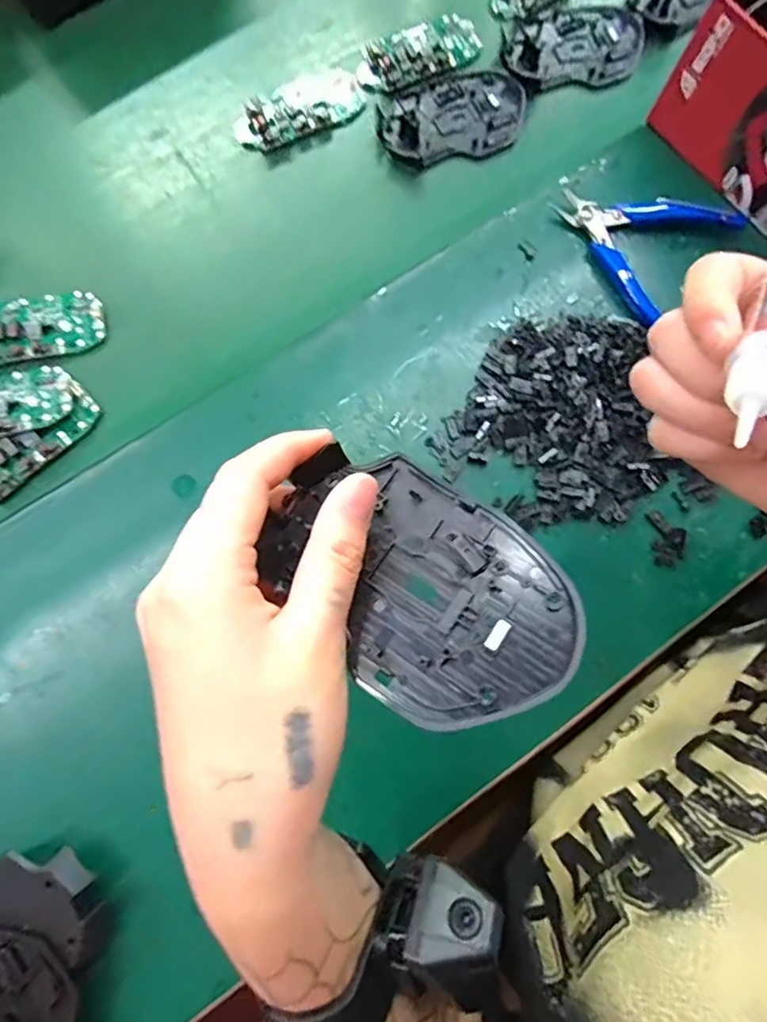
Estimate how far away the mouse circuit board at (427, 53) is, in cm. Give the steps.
Endpoints: (356, 79), (477, 32)
Physical span ≈ 9.9 cm
Apparent span = √((477 - 356)² + (79 - 32)²) = 130 px
Focal length ≈ 560 px
Depth = focal length · physical span / apparent span = 560 · 9.9 / 130 = 42.6 cm
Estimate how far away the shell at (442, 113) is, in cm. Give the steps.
Endpoints: (375, 129), (527, 104)
Physical span ≈ 11.6 cm
Apparent span = √((527 - 375)² + (129 - 104)²) = 154 px
Depth = focal length · physical span / apparent span = 560 · 11.6 / 154 = 42.2 cm
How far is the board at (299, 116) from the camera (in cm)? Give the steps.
Endpoints: (234, 137), (360, 88)
Physical span ≈ 10.1 cm
Apparent span = √((360 - 234)² + (137 - 88)²) = 135 px
Depth = focal length · physical span / apparent span = 560 · 10.1 / 135 = 41.9 cm
